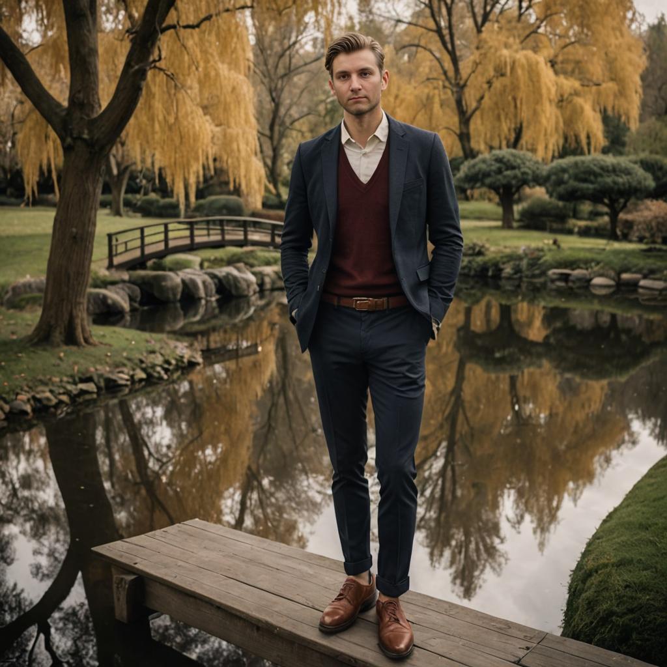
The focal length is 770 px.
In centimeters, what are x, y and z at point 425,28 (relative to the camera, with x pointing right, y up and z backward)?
(278, 919, -2306)

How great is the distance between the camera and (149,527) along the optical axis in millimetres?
4789

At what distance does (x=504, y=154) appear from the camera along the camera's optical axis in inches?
874

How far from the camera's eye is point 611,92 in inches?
920

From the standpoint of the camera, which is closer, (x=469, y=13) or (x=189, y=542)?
(x=189, y=542)

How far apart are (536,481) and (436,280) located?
334 centimetres

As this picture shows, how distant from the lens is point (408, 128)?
2.63 meters

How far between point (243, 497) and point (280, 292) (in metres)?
13.1

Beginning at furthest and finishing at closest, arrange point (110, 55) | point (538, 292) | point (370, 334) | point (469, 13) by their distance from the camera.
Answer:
point (469, 13)
point (538, 292)
point (110, 55)
point (370, 334)

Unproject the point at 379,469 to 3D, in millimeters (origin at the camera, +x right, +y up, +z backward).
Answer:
(160, -473, -2668)

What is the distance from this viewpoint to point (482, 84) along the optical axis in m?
22.6

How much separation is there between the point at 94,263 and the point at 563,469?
41.3 feet

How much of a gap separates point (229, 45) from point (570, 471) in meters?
6.55

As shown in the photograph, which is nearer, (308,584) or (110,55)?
(308,584)

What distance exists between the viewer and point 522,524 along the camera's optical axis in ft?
16.0

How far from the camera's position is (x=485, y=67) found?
72.2 feet

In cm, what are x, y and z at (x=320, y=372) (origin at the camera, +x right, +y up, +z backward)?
(-5, -14, -276)

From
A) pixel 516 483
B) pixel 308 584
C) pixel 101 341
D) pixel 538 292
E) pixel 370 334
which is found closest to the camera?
pixel 370 334

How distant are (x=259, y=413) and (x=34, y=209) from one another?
21214 mm

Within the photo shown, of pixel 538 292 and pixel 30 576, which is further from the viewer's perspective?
pixel 538 292

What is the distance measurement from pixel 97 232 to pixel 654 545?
1883 cm

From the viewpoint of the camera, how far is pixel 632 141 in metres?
25.8

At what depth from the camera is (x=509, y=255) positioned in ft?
65.3
